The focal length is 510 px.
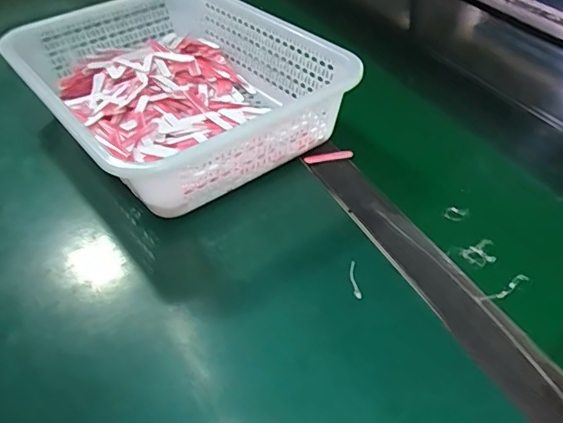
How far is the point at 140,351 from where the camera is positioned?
0.358 m

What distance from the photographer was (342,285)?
39.0cm

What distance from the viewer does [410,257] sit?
0.403 metres

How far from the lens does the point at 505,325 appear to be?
1.149 ft

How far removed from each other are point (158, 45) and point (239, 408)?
48.9cm

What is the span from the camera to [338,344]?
0.353 m

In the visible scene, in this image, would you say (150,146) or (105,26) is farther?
(105,26)

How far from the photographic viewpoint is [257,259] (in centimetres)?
43.5

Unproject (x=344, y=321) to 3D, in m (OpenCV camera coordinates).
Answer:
(0.046, 0.080, 0.367)

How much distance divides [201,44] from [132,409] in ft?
1.460

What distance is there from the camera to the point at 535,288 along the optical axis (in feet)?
1.247

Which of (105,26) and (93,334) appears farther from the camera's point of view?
(105,26)

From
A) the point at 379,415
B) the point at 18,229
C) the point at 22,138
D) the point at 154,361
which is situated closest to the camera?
the point at 379,415

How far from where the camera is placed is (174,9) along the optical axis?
0.646 metres

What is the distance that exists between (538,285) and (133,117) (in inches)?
16.09

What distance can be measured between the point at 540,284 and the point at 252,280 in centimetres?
22.5

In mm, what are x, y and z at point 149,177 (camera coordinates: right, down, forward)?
(-97, -25, 383)

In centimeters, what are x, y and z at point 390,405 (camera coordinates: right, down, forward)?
(6.9, 12.3, 31.7)

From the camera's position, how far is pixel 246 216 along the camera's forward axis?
459 mm

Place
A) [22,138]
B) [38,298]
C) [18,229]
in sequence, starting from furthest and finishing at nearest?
[22,138] → [18,229] → [38,298]

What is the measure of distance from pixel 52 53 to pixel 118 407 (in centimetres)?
39.9

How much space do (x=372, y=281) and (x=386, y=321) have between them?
38mm

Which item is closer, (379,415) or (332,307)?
(379,415)
